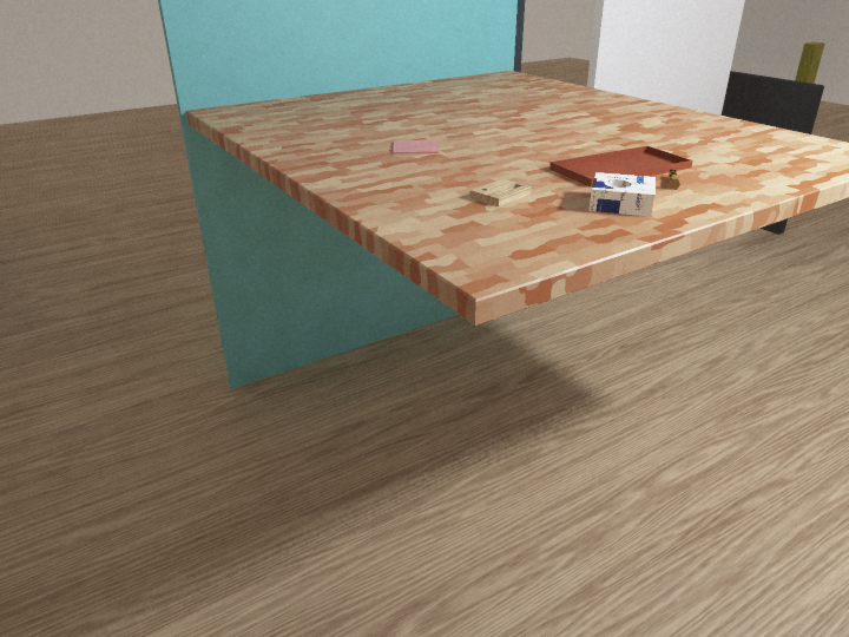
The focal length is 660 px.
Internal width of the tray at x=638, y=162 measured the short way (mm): 92
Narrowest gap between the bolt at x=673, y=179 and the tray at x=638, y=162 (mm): 16
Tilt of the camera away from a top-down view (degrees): 61
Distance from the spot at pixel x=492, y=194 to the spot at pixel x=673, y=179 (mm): 257
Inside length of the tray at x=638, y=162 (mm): 189
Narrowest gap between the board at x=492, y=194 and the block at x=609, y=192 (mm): 81
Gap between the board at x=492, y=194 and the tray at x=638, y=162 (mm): 90
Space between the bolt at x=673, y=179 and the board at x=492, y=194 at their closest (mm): 191
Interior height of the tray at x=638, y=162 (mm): 10
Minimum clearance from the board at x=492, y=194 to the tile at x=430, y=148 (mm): 190
